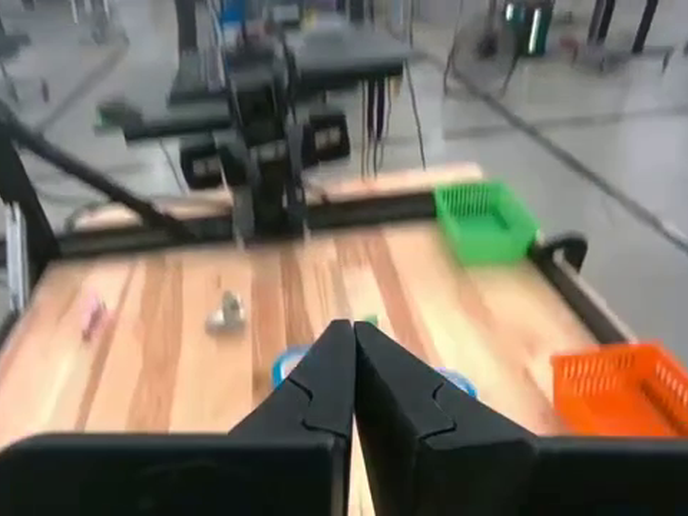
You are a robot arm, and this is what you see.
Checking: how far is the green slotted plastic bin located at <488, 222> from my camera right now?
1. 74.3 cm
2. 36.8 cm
1.
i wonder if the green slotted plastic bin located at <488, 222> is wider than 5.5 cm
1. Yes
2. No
1.
